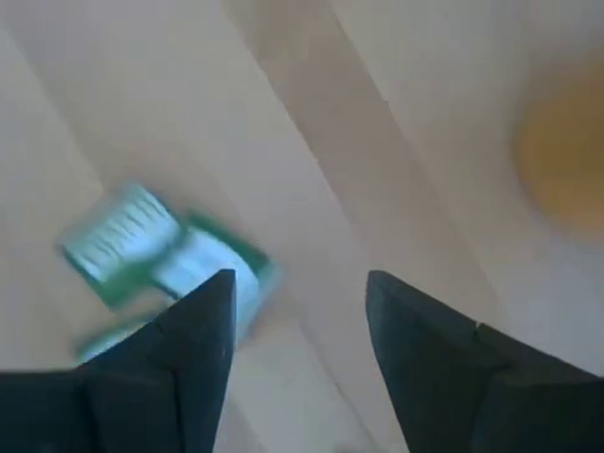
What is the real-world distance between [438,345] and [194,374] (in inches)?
1.66

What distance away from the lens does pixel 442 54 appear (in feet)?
0.707

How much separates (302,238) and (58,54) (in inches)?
5.60

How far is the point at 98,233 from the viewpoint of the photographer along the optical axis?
0.179m

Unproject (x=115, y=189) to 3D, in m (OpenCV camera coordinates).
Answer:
(-0.086, -0.017, 0.182)

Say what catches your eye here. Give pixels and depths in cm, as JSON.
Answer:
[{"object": "mug", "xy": [595, 165], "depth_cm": 19.4}, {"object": "sachet", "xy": [169, 257], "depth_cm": 18.3}]

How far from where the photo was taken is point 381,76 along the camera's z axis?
209mm

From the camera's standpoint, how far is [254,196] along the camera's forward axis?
0.638 feet

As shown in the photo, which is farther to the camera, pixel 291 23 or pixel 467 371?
pixel 291 23

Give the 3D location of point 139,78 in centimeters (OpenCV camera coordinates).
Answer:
(-7.7, -6.9, 18.5)

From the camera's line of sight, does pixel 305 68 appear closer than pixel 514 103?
Yes

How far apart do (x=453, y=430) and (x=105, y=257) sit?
0.520 ft

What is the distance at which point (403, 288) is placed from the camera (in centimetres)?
9.4

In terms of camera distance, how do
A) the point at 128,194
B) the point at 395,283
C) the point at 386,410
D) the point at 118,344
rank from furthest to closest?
1. the point at 386,410
2. the point at 128,194
3. the point at 395,283
4. the point at 118,344

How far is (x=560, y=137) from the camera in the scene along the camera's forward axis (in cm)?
21.0

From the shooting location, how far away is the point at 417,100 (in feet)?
0.696

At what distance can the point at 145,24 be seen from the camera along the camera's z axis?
0.611ft
